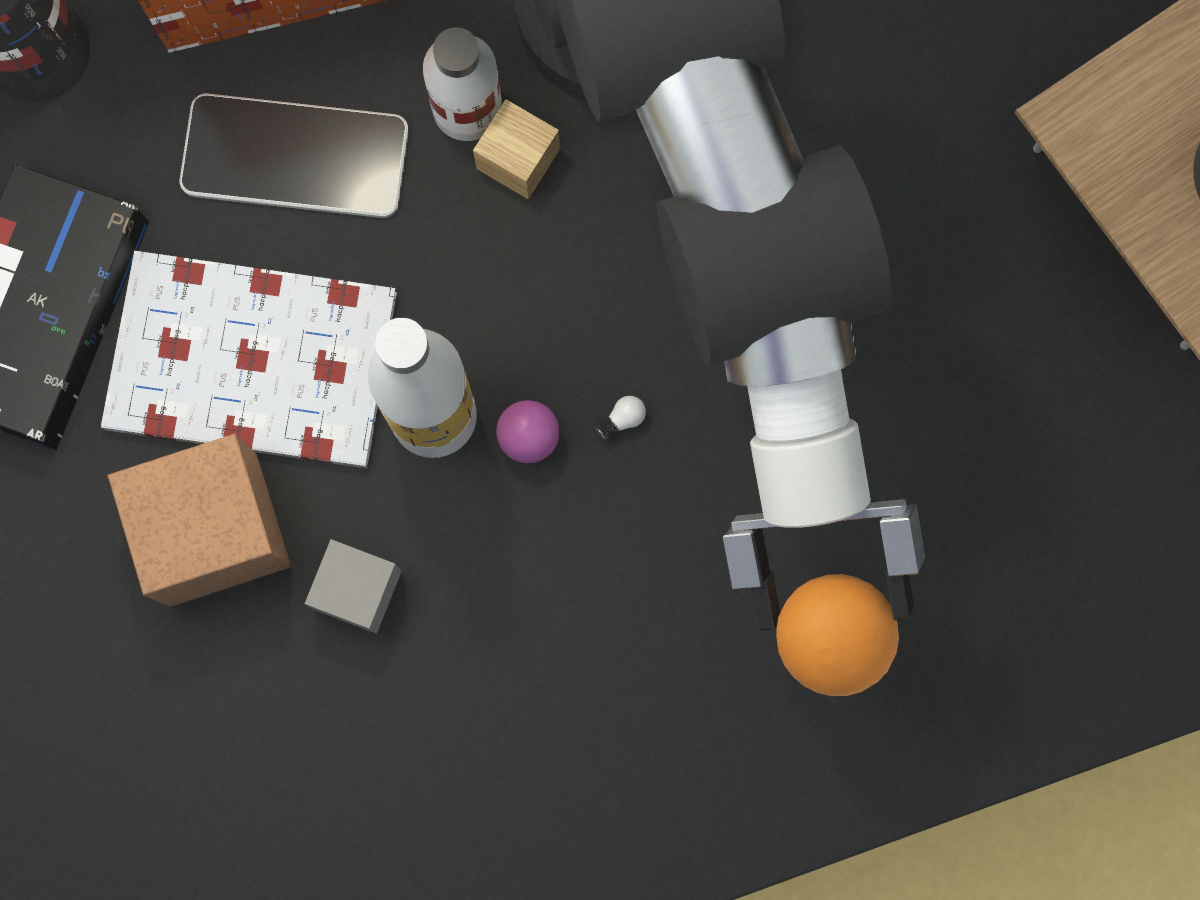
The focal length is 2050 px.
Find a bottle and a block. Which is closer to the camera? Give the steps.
Bottle: pixel (421, 389), depth ≈ 124.6 cm
Block: pixel (516, 149), depth ≈ 140.6 cm
Comparison: 124.6 < 140.6
Closer: bottle
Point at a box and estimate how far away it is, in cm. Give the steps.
Position in the image: (199, 521)
Edge pixels: (128, 544), (269, 498)
Apparent size = sqrt((269 - 128)^2 + (544 - 498)^2) = 148 px
Physical size ≈ 9.8 cm
Depth = focal length * physical size / apparent size = 2050 * 9.8 / 148 = 135.7 cm
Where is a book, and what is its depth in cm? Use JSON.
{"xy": [247, 358], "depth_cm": 141.3}
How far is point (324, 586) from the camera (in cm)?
135.4
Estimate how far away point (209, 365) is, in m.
1.412
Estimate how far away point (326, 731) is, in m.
1.384
